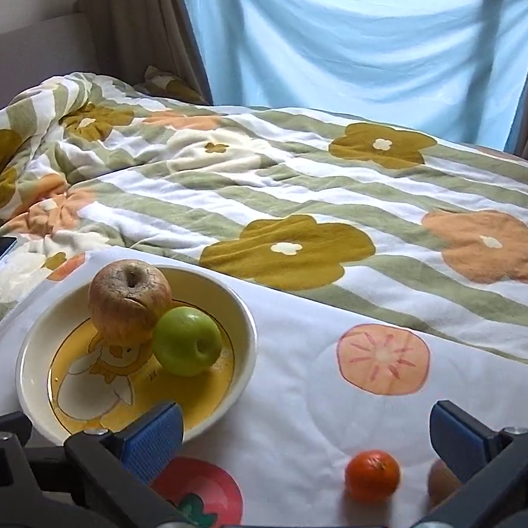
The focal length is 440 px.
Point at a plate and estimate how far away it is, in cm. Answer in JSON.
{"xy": [77, 383], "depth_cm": 32.5}
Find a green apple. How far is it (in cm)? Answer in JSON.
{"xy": [187, 338], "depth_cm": 31.4}
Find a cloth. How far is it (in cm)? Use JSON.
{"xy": [419, 46], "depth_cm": 129.4}
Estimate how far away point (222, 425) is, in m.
0.315
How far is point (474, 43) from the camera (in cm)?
122.5
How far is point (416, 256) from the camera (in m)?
0.778
